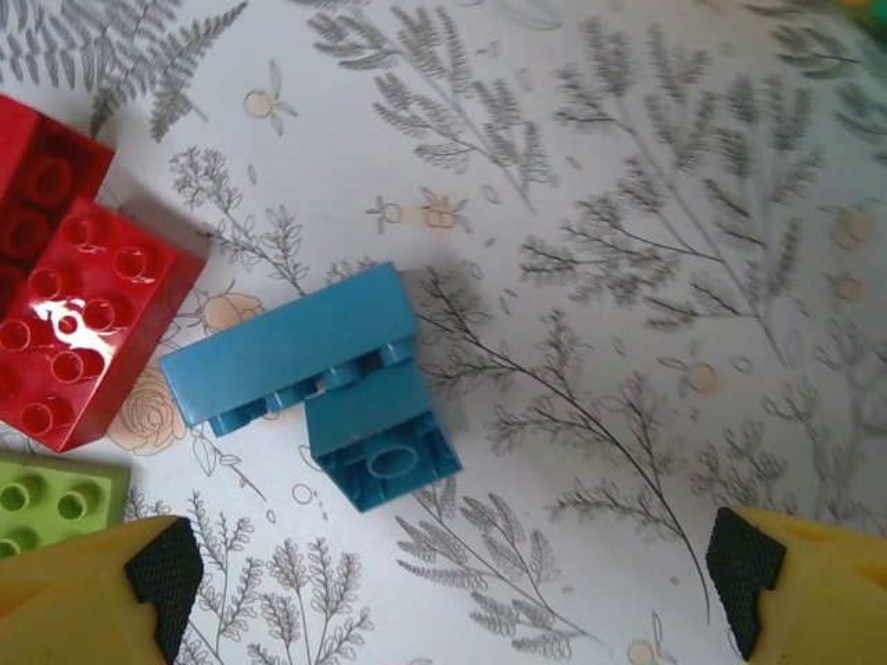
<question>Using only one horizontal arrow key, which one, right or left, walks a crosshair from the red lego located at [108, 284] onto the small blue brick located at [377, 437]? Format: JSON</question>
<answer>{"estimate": "right"}</answer>
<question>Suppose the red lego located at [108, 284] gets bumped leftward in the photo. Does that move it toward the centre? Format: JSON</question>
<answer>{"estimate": "no"}</answer>
